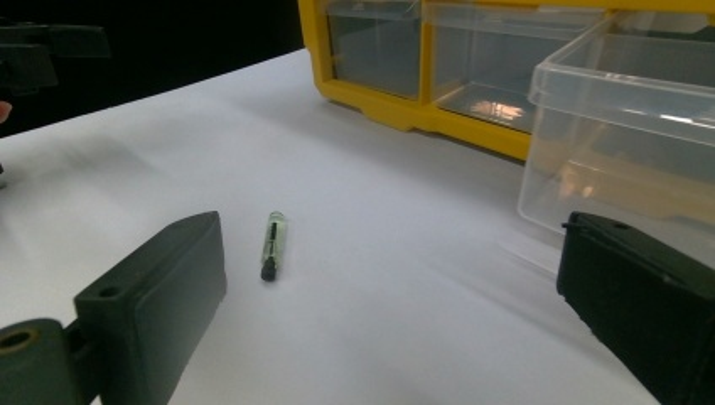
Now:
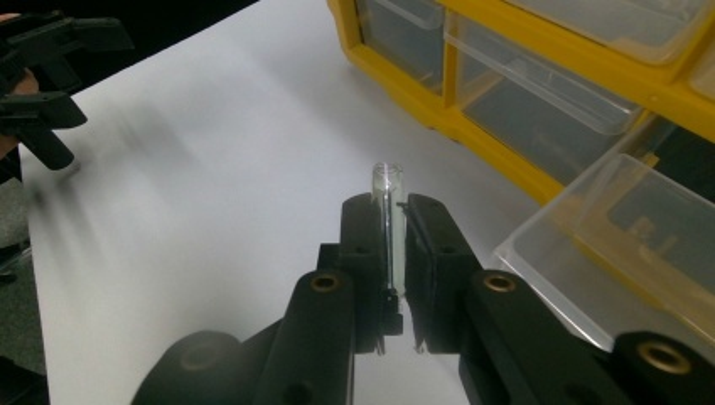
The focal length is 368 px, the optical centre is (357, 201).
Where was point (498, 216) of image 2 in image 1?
[492, 178]
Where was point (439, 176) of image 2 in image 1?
[426, 158]
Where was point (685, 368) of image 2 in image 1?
on the gripper
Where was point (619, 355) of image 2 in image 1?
on the gripper
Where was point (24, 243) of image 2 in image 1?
out of view
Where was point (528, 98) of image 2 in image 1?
[502, 57]
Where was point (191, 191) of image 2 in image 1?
[154, 192]
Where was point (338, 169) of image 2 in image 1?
[323, 162]
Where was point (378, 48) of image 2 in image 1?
[350, 76]
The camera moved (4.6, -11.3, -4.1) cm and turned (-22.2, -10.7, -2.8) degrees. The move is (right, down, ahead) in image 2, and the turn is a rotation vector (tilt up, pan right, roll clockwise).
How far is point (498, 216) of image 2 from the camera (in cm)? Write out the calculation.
Match in image 1: (492, 178)
Lens distortion: small
With the camera's turn undone = (492, 178) rotated by (22.2, 10.7, 2.8) degrees = (604, 23)
Disparity in y = 23 - 216 = -193 px
Pixels from centre = 23 - 201 = -178 px
Depth = (focal length * move down - pixels from centre * move ahead) / disparity = (368 * (-11.3) - (-178) * (-4.1)) / (-193) = (-4158.4 - 729.8) / (-193) = -4888.2 / (-193) = 25.3 cm
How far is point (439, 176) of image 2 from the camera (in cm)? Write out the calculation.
Match in image 1: (426, 158)
Lens distortion: small
With the camera's turn undone = (426, 158) rotated by (22.2, 10.7, 2.8) degrees = (523, -4)
Disparity in y = -4 - 176 = -180 px
Pixels from centre = -4 - 201 = -205 px
Depth = (focal length * move down - pixels from centre * move ahead) / disparity = (368 * (-11.3) - (-205) * (-4.1)) / (-180) = (-4158.4 - 840.5) / (-180) = -4998.9 / (-180) = 27.8 cm
